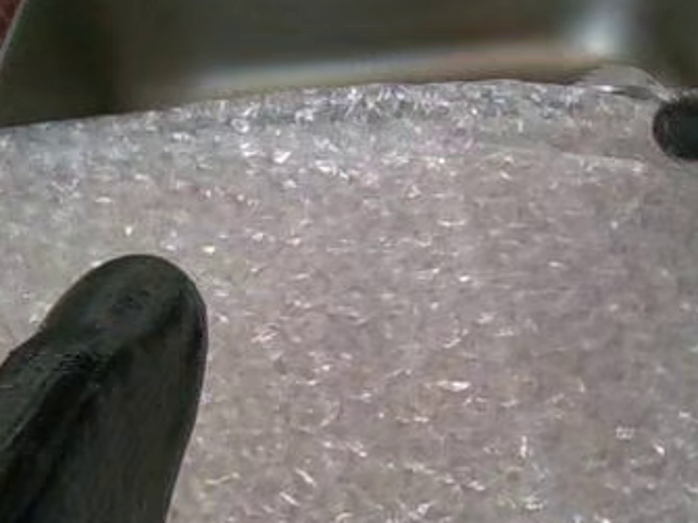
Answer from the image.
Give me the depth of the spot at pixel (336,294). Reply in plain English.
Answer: I'd say 19 cm.
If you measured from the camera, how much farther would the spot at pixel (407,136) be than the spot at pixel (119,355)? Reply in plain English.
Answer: My estimate is 15 cm.
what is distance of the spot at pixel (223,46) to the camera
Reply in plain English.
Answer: That's 56 cm.
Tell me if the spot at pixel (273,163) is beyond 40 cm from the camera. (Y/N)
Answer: N.
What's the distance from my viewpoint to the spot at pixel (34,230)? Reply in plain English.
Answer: Its depth is about 22 cm.
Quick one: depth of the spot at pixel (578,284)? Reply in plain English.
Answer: 19 cm from the camera.
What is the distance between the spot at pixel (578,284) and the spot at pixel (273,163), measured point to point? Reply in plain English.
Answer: Around 9 cm, point to point.
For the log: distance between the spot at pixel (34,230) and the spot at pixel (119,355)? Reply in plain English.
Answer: The distance is about 15 cm.
